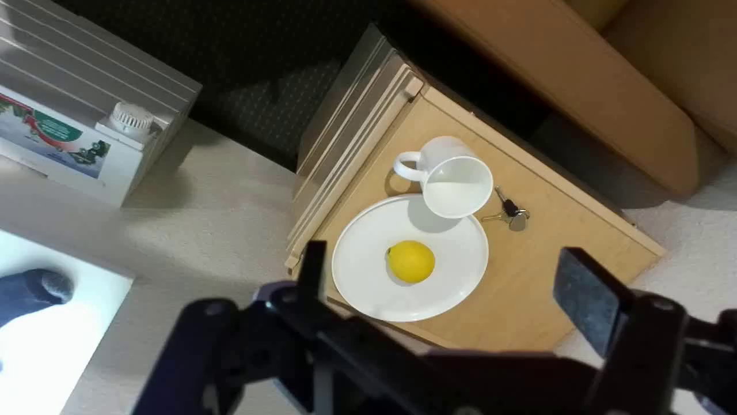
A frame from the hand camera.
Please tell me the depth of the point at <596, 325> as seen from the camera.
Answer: 5.3 inches
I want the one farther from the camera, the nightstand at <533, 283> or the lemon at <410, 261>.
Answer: the nightstand
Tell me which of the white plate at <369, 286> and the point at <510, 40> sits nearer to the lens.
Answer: the point at <510, 40>
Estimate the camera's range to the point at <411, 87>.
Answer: 23.6 inches
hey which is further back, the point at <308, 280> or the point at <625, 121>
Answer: the point at <625, 121>
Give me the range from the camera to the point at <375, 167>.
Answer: 25.4 inches
